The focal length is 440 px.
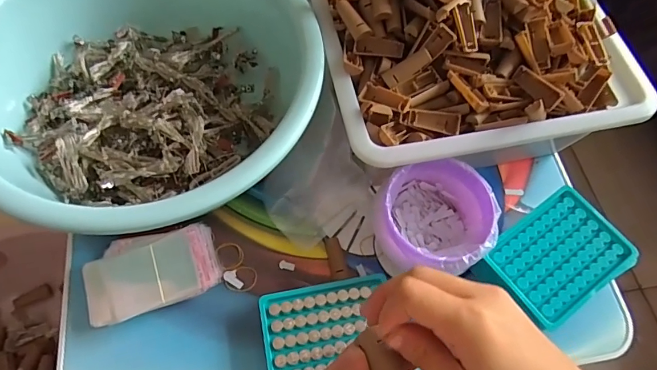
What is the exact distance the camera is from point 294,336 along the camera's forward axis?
420mm

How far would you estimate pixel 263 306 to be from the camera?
16.96 inches

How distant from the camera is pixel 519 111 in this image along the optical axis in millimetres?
422

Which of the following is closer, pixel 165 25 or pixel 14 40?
pixel 14 40

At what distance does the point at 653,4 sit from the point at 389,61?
0.983 m

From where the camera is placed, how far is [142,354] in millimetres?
431

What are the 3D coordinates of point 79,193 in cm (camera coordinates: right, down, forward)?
(-25.3, 0.9, 44.2)

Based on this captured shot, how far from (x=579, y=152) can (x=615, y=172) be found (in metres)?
0.095

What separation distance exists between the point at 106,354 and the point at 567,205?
490 millimetres

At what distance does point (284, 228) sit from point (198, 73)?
0.230 meters

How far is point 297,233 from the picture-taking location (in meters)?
0.486

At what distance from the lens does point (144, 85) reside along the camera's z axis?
20.83 inches

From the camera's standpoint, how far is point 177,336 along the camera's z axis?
441 mm

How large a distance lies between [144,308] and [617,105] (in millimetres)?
535

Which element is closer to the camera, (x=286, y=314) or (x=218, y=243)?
(x=286, y=314)

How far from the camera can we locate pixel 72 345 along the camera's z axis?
0.427m

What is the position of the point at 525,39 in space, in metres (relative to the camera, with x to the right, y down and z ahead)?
(0.193, -0.142, 0.427)

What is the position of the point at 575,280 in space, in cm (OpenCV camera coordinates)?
(23.8, 9.2, 41.9)

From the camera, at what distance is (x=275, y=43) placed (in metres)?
0.530

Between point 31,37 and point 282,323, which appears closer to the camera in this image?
point 282,323

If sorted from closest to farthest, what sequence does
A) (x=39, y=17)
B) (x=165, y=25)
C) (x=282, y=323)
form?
(x=282, y=323)
(x=39, y=17)
(x=165, y=25)

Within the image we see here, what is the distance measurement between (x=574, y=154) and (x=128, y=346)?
44.71 inches

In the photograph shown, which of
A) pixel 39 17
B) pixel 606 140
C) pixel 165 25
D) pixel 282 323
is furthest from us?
pixel 606 140
